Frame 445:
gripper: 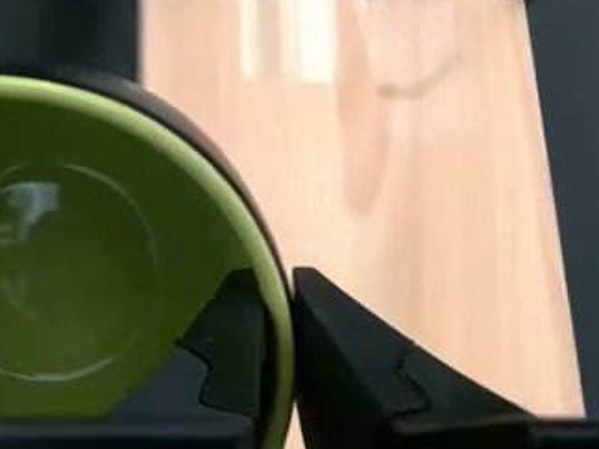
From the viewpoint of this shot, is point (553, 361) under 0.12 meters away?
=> no
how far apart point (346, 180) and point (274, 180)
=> Looks like 0.035 meters.
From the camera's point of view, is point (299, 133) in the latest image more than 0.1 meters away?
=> yes
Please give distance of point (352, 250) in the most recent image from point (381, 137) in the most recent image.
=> Close to 0.057 meters.
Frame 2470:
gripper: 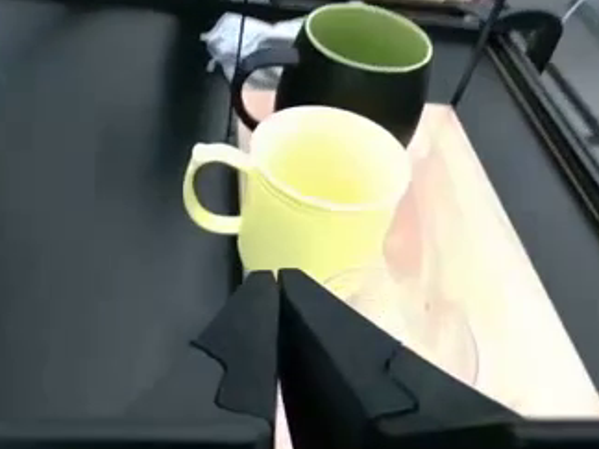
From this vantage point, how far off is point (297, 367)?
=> Roughly 0.085 meters.
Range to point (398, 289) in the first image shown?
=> It's roughly 0.285 meters from the lens.
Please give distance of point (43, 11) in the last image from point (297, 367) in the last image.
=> About 0.650 meters, straight-line.
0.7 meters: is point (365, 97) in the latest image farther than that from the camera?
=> no
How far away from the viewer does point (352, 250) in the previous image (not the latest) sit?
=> Estimated at 0.283 meters.
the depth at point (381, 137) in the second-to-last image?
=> Point (381, 137) in the second-to-last image sits about 0.295 meters away.
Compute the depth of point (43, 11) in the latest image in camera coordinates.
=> It's roughly 0.613 meters from the lens.
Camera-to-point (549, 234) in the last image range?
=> Maybe 0.519 meters.
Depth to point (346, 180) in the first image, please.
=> Looks like 0.287 meters.
